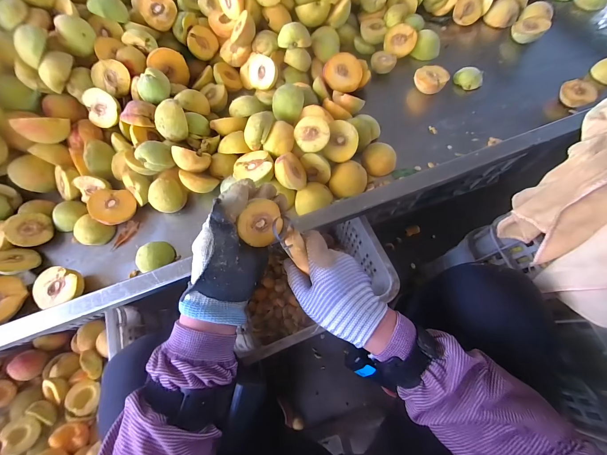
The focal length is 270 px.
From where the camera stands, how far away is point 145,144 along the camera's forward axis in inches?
16.57

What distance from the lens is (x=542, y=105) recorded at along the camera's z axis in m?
0.523

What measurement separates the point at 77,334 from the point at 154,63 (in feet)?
1.916

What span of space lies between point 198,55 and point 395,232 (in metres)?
0.687

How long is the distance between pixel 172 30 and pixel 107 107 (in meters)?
0.211

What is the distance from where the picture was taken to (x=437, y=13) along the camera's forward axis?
0.618 meters

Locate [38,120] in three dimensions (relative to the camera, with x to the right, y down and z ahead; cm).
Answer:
(-42.1, -17.0, 42.5)

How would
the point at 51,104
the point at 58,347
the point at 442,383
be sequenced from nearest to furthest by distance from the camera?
the point at 442,383 < the point at 51,104 < the point at 58,347

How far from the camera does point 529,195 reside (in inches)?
13.94

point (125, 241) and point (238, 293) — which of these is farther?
point (125, 241)

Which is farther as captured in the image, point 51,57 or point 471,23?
point 471,23

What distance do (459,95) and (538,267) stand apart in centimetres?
35.6

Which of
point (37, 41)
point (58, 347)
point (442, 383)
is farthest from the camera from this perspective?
point (58, 347)

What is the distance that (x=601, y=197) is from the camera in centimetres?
27.6

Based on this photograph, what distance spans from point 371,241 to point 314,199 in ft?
0.616

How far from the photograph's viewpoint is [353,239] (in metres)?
0.654

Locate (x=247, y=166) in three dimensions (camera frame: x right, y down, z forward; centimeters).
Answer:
(-8.8, -9.6, 42.1)

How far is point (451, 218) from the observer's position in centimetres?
89.7

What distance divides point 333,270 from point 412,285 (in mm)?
599

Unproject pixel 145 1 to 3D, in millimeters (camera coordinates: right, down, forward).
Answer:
(-300, -429, 508)

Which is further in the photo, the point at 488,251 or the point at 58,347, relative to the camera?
the point at 58,347

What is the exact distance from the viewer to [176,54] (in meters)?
0.509

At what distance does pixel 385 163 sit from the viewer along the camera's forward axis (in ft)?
1.500
